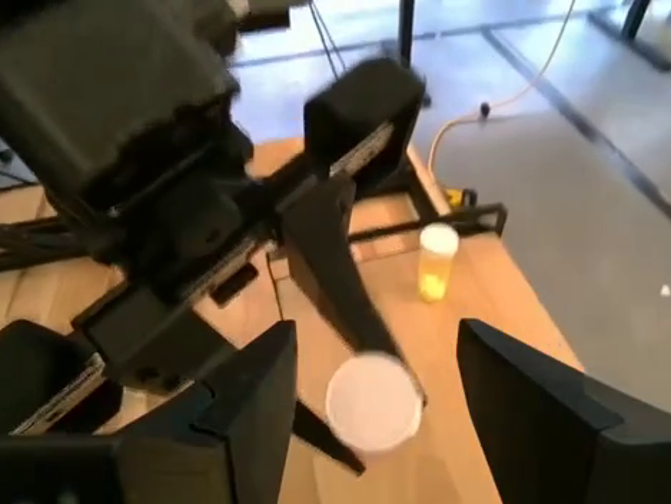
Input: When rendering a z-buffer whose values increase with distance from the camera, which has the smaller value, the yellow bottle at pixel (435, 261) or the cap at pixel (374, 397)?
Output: The cap
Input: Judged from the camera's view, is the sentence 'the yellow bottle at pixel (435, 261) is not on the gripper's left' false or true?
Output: True
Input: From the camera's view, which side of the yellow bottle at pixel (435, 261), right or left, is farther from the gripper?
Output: Right
